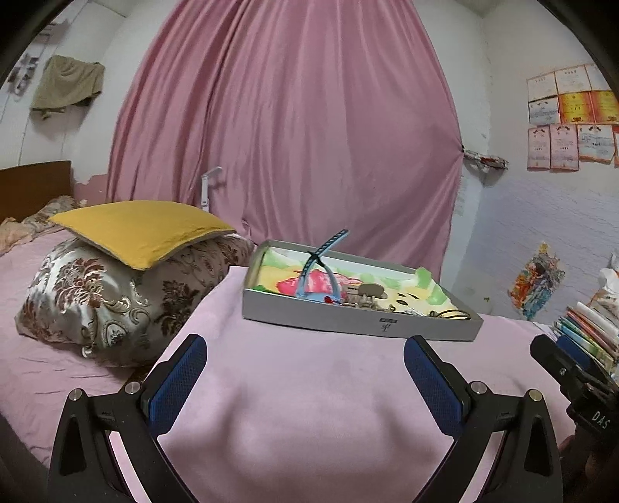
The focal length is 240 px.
additional distance the spot at [393, 173] beyond the spot at [399, 451]:
110.6 cm
the spot at [438, 157] depth value:
118.6 cm
the spot at [476, 119] camera depth:
108.8 cm
sensor-to-spot at [159, 244] distance:
43.5 cm
est. distance the spot at [393, 173] to the spot at [438, 157]:
34.8 cm
3D distance between the spot at [122, 189] and the spot at [318, 221]:
150.2 cm
the spot at [476, 119]–the spot at [159, 244] distance:
192.4 cm
the spot at [318, 221] depth from viewpoint:
137.4 cm
